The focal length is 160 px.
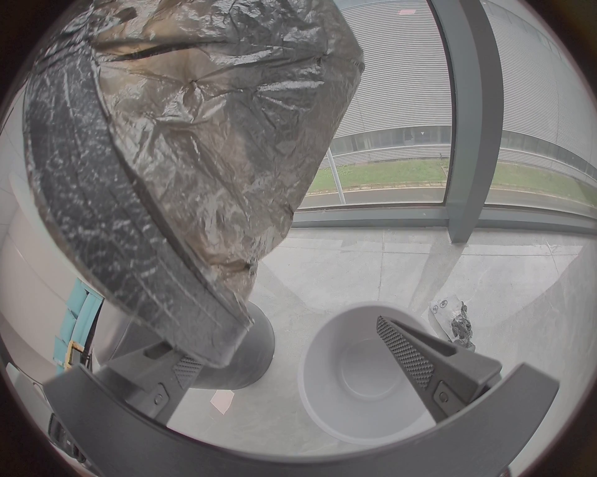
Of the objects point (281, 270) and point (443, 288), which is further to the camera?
point (281, 270)

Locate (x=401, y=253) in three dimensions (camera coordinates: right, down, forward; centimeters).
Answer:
(38.0, 5.5, 52.8)

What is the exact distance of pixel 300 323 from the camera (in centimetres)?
52.2

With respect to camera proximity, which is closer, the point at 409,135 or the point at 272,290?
the point at 409,135

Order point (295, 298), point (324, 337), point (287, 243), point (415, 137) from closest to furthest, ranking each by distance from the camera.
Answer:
point (324, 337) → point (415, 137) → point (295, 298) → point (287, 243)

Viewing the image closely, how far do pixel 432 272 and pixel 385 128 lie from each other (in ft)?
1.610

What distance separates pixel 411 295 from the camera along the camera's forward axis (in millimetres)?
427

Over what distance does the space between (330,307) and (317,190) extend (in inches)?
19.37

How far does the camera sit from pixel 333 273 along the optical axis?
1.954 ft

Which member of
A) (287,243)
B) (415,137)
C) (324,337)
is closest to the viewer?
(324,337)

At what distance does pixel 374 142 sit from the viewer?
0.456 m

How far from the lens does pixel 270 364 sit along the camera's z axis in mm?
454

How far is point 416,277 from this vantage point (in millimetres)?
452

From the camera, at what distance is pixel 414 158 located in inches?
17.36

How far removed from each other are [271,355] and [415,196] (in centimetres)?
78.5

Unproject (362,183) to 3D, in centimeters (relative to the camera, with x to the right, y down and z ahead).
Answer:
(25.5, -22.2, 59.7)

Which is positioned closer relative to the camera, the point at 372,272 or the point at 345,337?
the point at 345,337

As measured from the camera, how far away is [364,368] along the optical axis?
0.350 metres

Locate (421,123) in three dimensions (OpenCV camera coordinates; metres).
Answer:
(0.371, -0.349, 0.343)

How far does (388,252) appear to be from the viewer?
555 millimetres

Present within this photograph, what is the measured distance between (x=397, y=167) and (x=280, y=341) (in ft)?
2.432

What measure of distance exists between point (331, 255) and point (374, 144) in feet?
1.462

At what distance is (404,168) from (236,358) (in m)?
0.776
